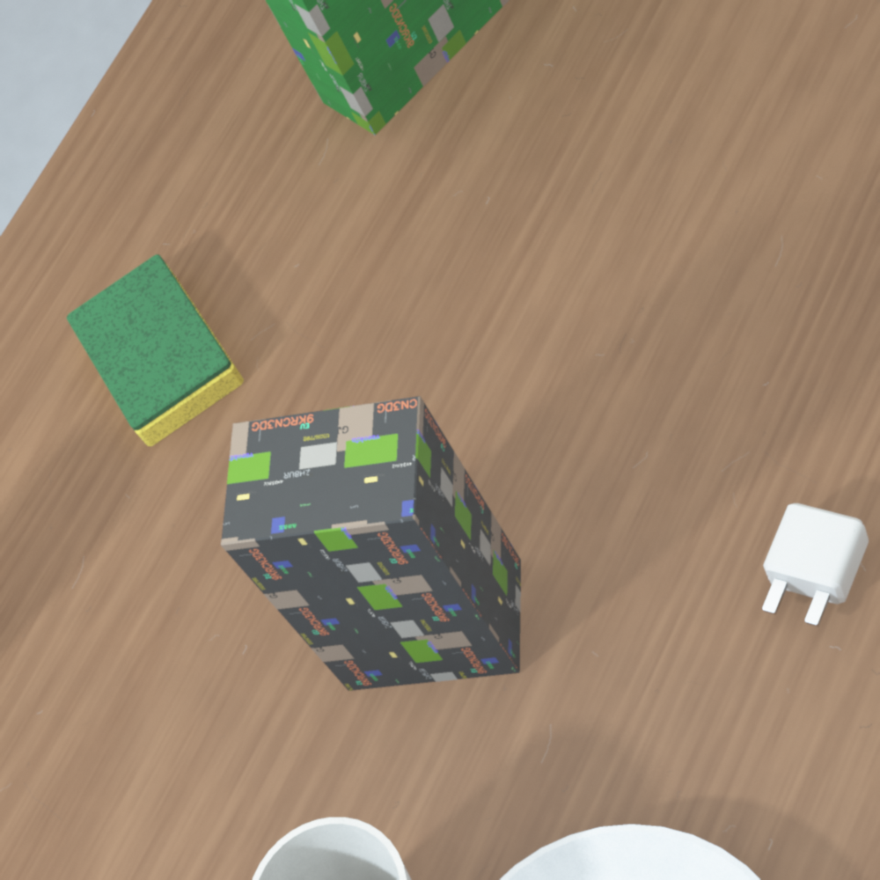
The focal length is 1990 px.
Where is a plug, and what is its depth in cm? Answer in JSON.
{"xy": [814, 558], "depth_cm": 96.4}
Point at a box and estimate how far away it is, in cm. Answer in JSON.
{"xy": [374, 544], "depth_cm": 89.4}
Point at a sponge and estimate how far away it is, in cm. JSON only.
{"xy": [154, 350], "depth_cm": 116.3}
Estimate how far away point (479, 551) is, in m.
0.967
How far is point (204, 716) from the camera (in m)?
1.055
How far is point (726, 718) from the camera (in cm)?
96.2
